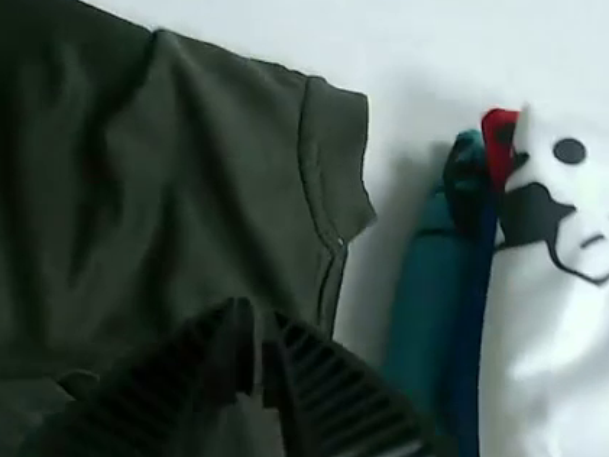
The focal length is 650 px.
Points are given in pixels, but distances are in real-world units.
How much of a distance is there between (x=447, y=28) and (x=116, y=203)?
170 mm

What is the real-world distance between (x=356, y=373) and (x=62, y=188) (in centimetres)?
17.0

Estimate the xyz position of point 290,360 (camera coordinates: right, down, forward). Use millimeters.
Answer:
(-3, 23, 114)

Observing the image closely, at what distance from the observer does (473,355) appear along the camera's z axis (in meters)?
0.229

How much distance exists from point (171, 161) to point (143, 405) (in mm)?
165

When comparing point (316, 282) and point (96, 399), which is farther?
point (316, 282)

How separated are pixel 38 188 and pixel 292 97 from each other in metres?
0.106

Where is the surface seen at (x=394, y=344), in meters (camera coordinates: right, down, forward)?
(0.035, 0.045, 0.253)

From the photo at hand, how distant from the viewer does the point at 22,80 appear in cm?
24.8

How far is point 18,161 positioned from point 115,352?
0.262ft

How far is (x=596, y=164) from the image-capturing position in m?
0.219

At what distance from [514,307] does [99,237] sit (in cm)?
14.8

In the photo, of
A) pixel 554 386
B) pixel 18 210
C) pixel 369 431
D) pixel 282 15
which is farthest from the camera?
pixel 282 15

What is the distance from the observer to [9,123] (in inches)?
9.56

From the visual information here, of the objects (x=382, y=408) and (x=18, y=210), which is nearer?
(x=382, y=408)

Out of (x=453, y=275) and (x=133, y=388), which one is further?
(x=453, y=275)

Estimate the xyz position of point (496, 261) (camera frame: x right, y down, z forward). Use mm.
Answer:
(63, 11, 215)

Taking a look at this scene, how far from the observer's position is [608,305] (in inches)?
7.91

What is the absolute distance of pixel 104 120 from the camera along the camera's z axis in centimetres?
24.9

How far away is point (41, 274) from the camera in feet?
0.773

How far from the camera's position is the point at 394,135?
28.5 cm

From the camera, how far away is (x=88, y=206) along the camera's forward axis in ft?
0.797

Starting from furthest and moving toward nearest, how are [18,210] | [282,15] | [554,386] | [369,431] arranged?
[282,15] > [18,210] > [554,386] > [369,431]
